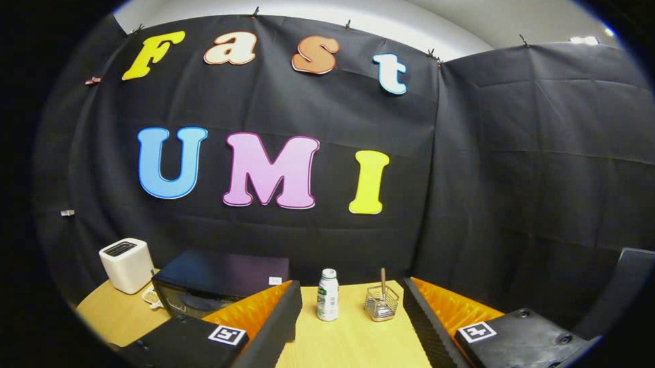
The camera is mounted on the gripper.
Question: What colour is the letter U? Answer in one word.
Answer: Blue

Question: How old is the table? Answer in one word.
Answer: Unknown

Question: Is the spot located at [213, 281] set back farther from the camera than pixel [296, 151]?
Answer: no

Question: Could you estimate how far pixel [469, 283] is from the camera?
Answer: About 0.844 m.

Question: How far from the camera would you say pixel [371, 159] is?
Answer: 1.031 m, roughly.

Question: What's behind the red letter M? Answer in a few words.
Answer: The M is pink; black cloth.

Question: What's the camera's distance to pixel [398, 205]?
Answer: It's about 1.081 m away.

